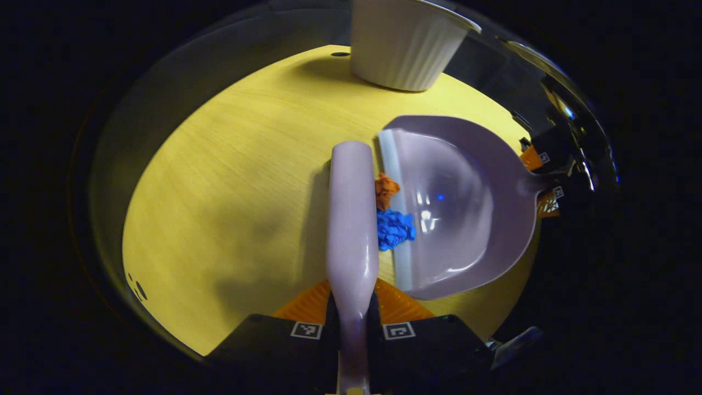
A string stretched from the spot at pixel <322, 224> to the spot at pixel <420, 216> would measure 9.5 cm.
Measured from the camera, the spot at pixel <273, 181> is 16.7 cm away.
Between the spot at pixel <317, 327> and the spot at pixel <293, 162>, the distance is 16.6 cm.
